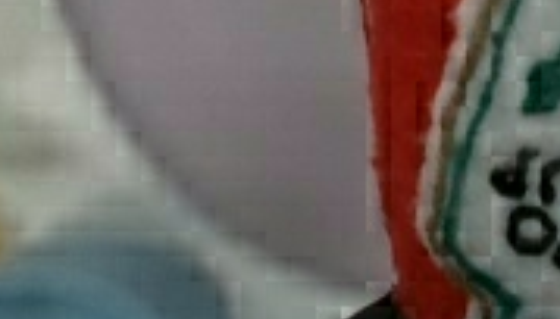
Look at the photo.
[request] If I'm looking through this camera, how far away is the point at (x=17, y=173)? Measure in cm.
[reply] 32.8 cm or so.
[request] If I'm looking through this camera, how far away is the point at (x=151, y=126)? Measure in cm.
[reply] 32.9 cm or so.
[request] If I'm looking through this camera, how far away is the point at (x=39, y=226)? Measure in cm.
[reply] 33.2 cm or so.
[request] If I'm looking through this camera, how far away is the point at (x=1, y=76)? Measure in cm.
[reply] 33.4 cm or so.
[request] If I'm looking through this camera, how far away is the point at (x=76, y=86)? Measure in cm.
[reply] 33.3 cm or so.
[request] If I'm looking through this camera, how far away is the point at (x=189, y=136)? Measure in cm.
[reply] 32.7 cm or so.
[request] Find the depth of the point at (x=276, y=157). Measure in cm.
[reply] About 32.2 cm.
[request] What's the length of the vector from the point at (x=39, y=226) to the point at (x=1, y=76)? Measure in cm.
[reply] About 5.1 cm, straight-line.
